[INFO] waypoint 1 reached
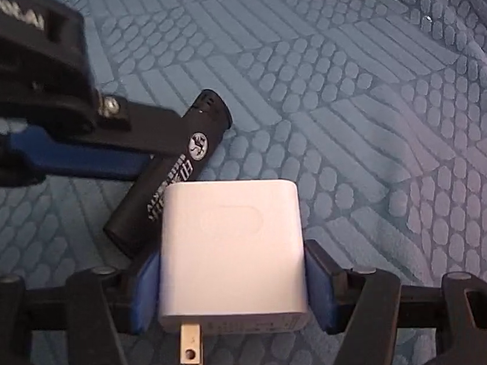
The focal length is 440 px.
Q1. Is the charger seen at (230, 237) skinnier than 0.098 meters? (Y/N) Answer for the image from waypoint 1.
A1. Y

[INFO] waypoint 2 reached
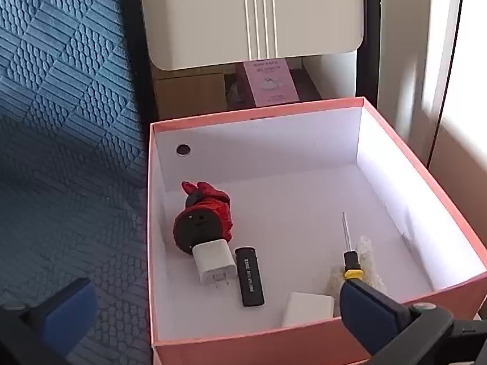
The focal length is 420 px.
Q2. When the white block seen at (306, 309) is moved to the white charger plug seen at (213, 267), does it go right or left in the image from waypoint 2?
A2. left

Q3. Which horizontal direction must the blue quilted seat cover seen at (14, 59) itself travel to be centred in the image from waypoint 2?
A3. right

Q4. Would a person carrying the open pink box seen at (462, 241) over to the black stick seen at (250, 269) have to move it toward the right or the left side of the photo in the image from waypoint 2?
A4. left

